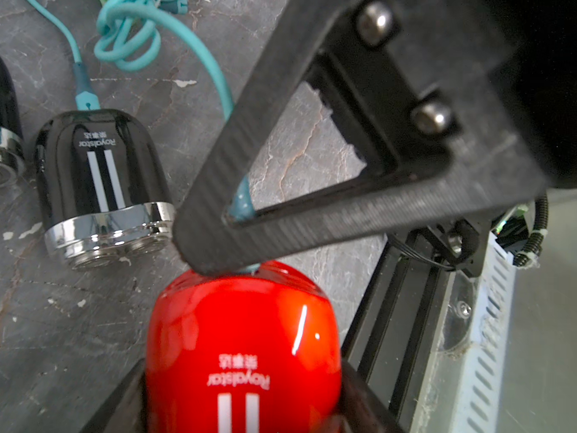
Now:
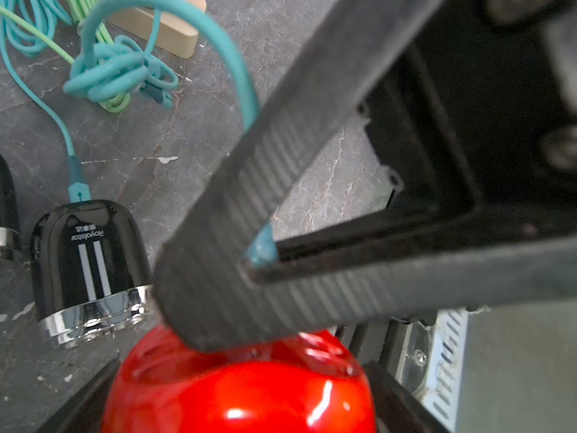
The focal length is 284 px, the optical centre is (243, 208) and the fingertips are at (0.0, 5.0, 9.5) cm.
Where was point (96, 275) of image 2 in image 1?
[108, 185]
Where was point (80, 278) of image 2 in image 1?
[91, 186]
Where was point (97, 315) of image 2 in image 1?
[111, 229]
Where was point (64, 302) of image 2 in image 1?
[74, 209]
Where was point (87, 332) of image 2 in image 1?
[99, 247]
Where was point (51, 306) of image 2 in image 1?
[60, 214]
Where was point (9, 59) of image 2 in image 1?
out of view
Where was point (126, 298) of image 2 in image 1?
[142, 215]
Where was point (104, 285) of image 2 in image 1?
[117, 196]
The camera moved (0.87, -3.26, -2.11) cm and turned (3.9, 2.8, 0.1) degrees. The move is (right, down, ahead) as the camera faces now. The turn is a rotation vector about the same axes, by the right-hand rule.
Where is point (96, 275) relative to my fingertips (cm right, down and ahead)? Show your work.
Same point in image 1: (108, 185)
Lens distortion: small, but non-square pixels can throw off triangulation
Depth ~ 14.4 cm
Right of the camera ~ -7.5 cm
Down from the camera ~ 3.2 cm
Offset = (right, down, depth) - fingertips = (-7.5, 3.2, 14.4) - (0.0, 5.0, 9.5) = (-7.5, -1.8, 4.9) cm
Is that point where the fingertips would close? no
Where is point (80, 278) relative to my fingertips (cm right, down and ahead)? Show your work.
Same point in image 1: (91, 186)
Lens distortion: small, but non-square pixels can throw off triangulation
Depth ~ 14.1 cm
Right of the camera ~ -8.1 cm
Down from the camera ~ 3.3 cm
Offset = (right, down, depth) - fingertips = (-8.1, 3.3, 14.1) - (0.0, 5.0, 9.5) = (-8.1, -1.7, 4.6) cm
Is that point where the fingertips would close? no
